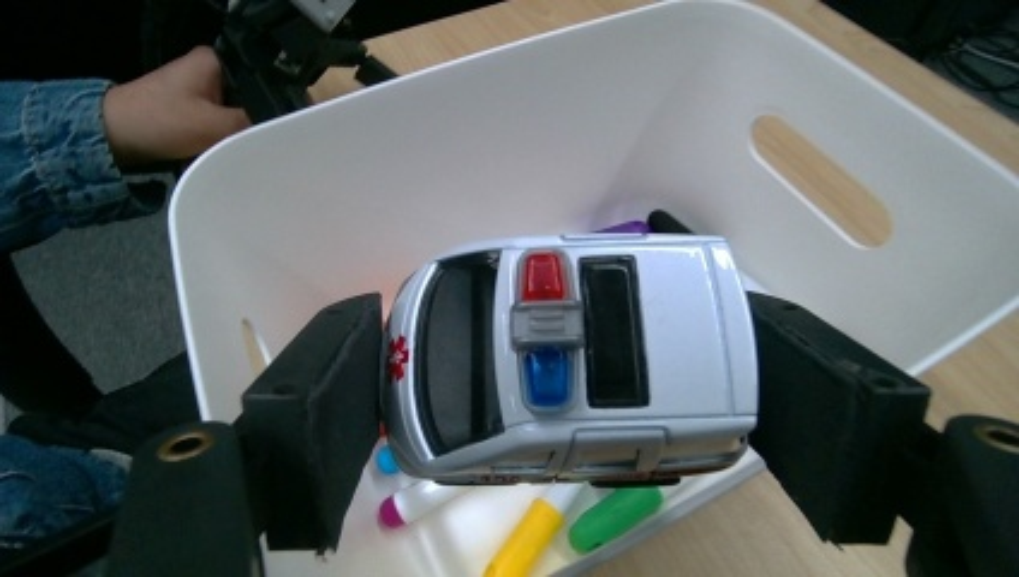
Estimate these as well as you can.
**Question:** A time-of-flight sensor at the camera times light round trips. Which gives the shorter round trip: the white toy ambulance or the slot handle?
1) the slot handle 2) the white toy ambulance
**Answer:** 2

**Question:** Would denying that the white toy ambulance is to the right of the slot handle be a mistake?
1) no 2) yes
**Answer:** 1

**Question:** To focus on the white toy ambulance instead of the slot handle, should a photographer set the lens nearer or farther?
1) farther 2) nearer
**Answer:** 2

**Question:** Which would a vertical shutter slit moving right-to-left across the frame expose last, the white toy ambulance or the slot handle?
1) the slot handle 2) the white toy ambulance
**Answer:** 2

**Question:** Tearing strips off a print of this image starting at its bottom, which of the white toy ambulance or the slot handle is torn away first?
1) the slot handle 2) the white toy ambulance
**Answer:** 2

